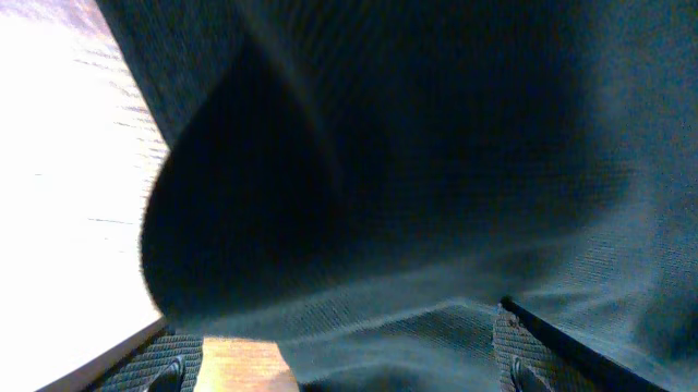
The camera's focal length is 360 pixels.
Lateral shift needed to align the end effector with the fabric seen at column 432, row 162? Round it.
=> 2cm right
How much distance separates the camera from the fabric seen at column 432, row 162?
A: 17cm B: 4cm C: 8cm
=> C: 8cm
